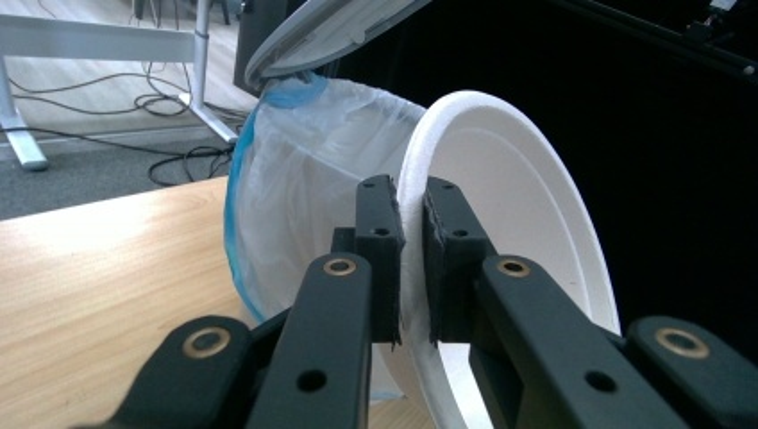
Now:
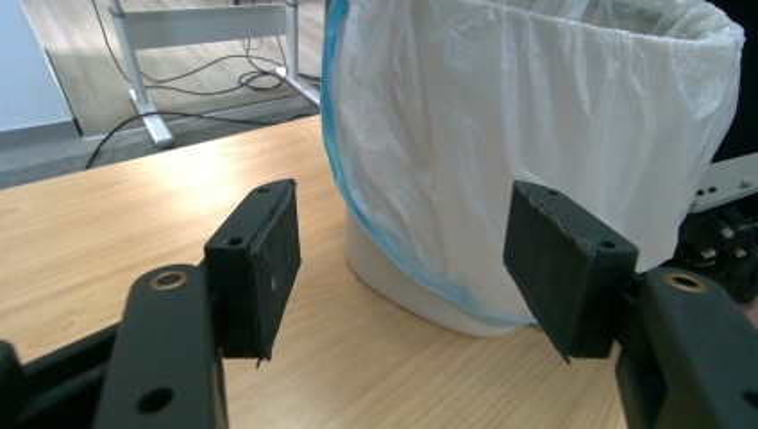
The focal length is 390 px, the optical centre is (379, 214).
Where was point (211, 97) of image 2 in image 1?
[100, 117]
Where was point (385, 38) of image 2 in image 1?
[282, 183]
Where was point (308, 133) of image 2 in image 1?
[210, 196]
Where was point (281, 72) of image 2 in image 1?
[185, 99]
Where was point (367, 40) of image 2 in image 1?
[267, 182]
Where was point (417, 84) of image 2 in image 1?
[306, 221]
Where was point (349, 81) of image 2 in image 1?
[250, 209]
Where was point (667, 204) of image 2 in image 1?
hidden
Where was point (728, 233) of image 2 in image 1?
hidden
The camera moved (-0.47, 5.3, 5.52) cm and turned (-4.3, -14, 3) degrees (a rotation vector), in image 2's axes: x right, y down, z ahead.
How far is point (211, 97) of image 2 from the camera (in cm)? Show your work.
Same point in image 1: (100, 117)
Lens distortion: small
With the camera's turn undone = (100, 117) rotated by (4.3, 14, -3) degrees = (217, 111)
Parallax in y = 111 - 97 = 14 px
Pixels from centre = 111 - 214 = -103 px
Depth = (focal length × move down - pixels from centre × move ahead) / parallax = (390 × 5.3 - (-103) × 5.52) / 14 = (2067 - (-568.56)) / 14 = 2635.56 / 14 = 188.3 cm
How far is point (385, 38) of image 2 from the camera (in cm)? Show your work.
Same point in image 1: (282, 183)
Lens distortion: small
With the camera's turn undone = (282, 183) rotated by (4.3, 14, -3) degrees = (377, 157)
Parallax in y = 157 - 38 = 119 px
Pixels from centre = 157 - 214 = -57 px
Depth = (focal length × move down - pixels from centre × move ahead) / parallax = (390 × 5.3 - (-57) × 5.52) / 119 = (2067 - (-314.64)) / 119 = 2381.64 / 119 = 20.0 cm
